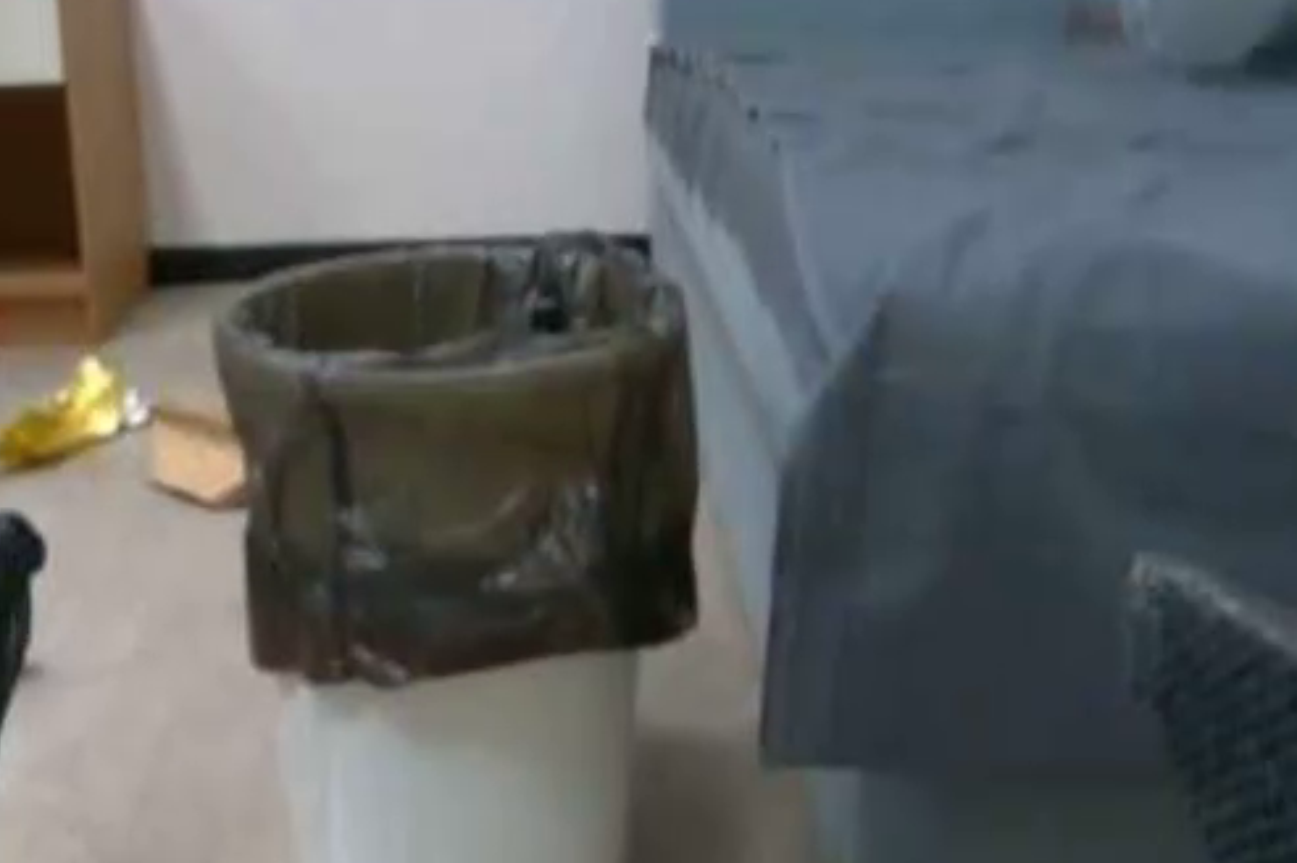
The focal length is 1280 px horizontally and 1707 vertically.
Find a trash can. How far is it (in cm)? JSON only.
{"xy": [461, 424], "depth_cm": 58.3}
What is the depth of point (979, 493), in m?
0.576
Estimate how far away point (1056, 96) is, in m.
0.997
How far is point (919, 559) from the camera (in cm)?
58.4
